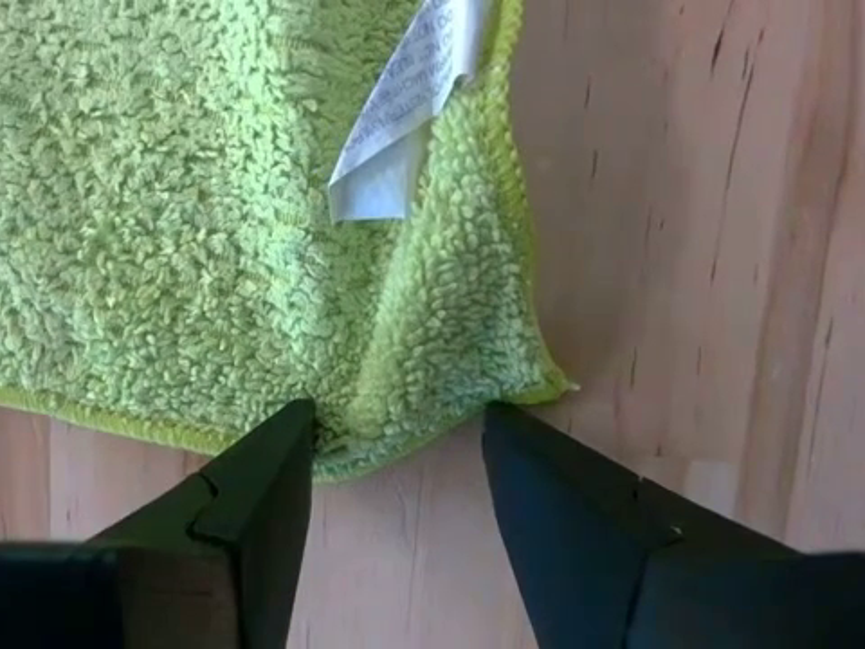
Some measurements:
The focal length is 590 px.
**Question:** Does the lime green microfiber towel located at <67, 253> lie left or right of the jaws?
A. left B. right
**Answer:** A

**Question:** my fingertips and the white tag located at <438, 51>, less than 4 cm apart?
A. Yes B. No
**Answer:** B

